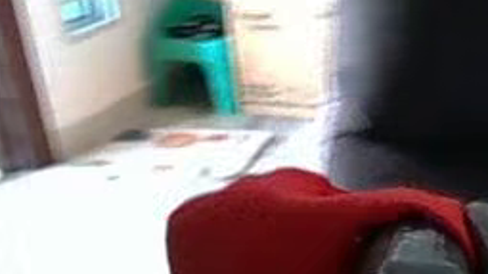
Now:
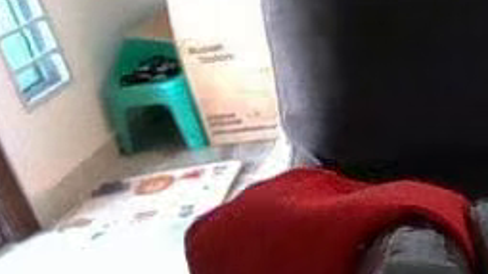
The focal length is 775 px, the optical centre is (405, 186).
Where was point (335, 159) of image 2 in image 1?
[377, 126]
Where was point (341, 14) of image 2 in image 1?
out of view
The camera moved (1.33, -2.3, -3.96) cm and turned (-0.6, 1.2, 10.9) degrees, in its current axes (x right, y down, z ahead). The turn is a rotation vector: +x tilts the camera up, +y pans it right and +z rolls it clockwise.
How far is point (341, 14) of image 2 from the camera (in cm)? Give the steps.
In image 1: out of view, so can't triangulate
Estimated depth ≈ 54.8 cm
